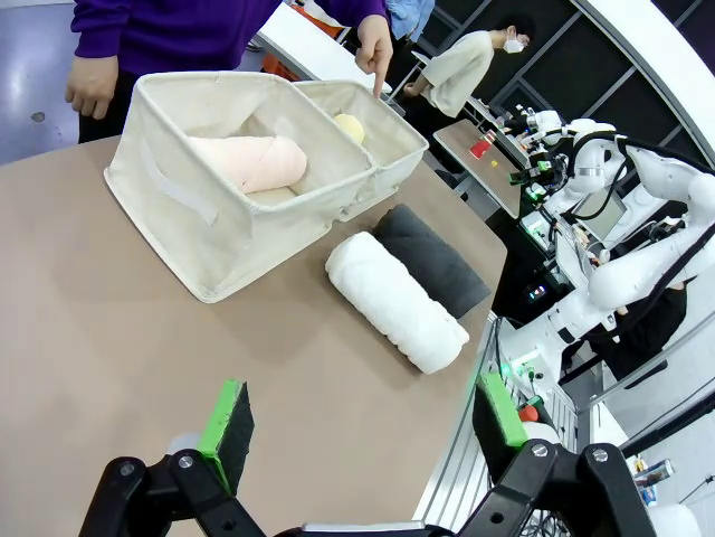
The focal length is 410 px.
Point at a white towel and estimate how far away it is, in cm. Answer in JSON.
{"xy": [371, 279], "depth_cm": 50.5}
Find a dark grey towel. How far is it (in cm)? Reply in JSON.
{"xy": [438, 267], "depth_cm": 64.0}
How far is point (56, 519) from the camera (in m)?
0.20
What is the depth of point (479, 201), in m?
2.56
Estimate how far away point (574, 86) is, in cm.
360.6
